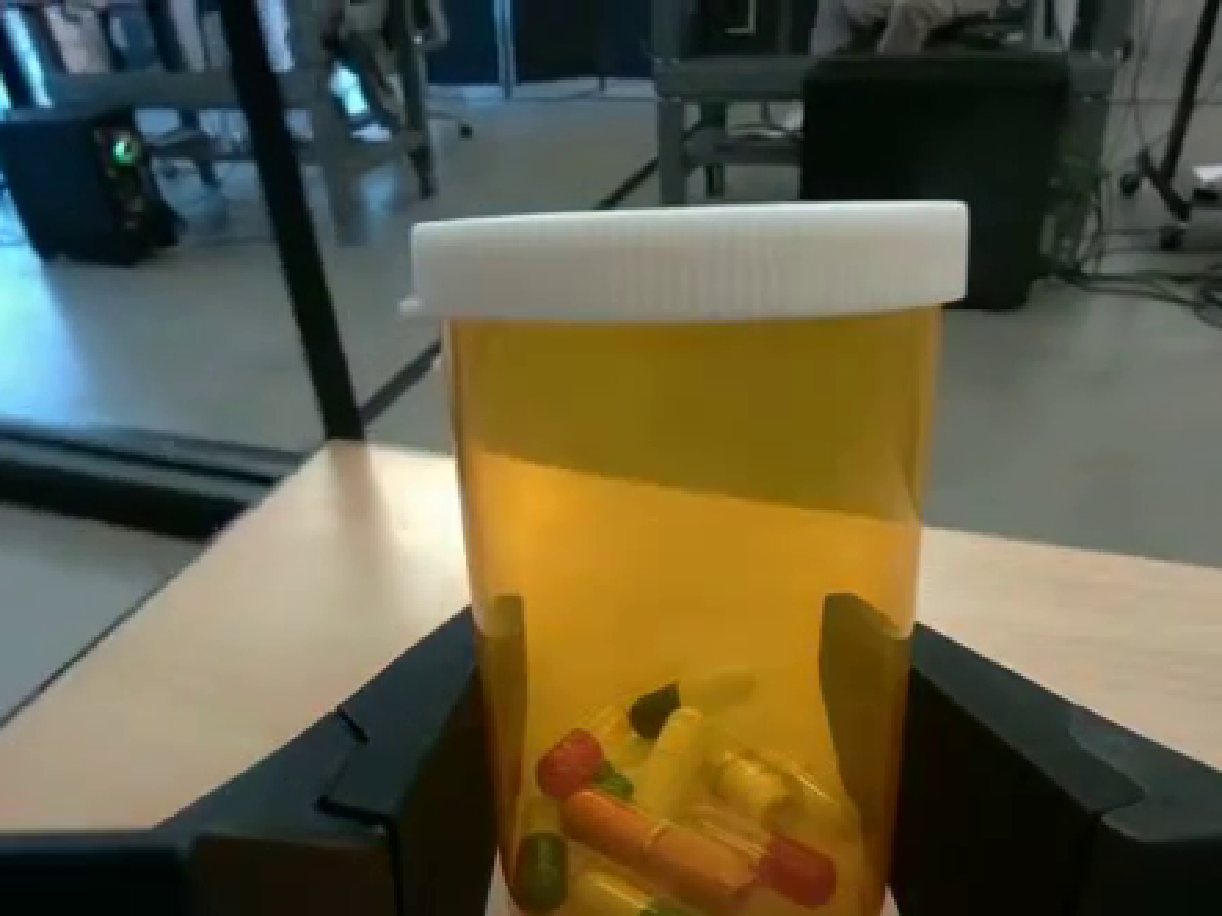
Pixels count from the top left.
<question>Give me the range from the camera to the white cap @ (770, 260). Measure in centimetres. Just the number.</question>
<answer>5.6</answer>
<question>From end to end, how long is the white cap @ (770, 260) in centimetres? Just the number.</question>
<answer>4.1</answer>
